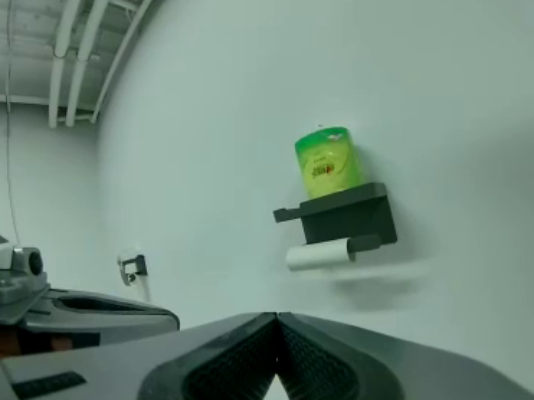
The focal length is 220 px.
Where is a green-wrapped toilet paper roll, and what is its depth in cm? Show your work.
Position in the image: (327, 154)
Opposite edges: (319, 131), (336, 191)
Span in the image = sqrt((336 - 319)**2 + (191 - 131)**2) = 62 px
Real span ~ 9.0 cm
Depth = focal length * real span / span in the image = 220 * 9.0 / 62 = 31.9 cm
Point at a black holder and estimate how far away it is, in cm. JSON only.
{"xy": [356, 213], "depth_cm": 36.0}
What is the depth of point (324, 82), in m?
0.383
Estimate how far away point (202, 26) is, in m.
0.636
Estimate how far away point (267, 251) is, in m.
0.488
